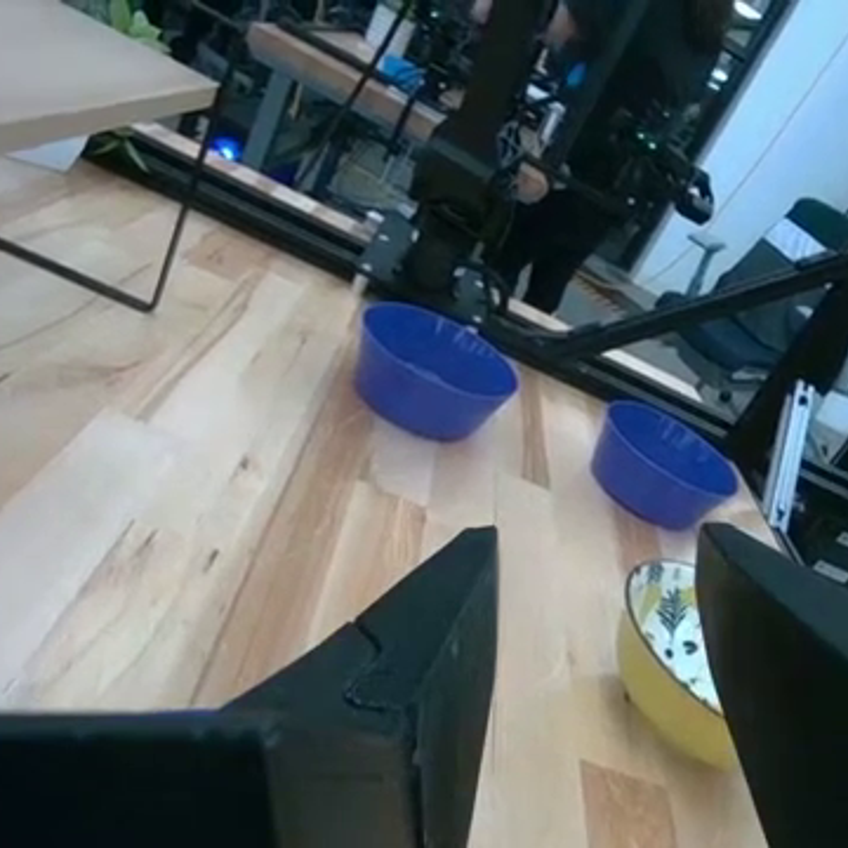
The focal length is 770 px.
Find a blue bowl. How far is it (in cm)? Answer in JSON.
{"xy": [432, 352], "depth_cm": 59.1}
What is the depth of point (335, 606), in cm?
34.9
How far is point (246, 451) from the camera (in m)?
0.41
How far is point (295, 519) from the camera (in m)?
0.39
